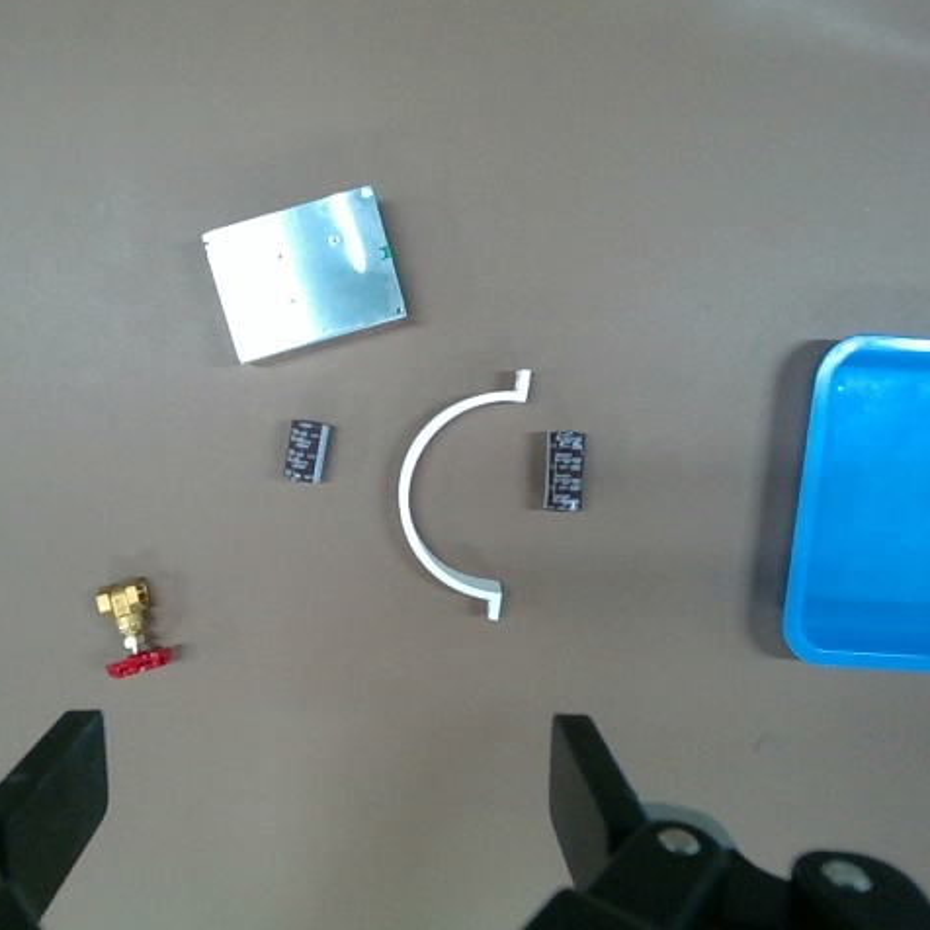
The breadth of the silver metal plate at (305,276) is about 13 centimeters.
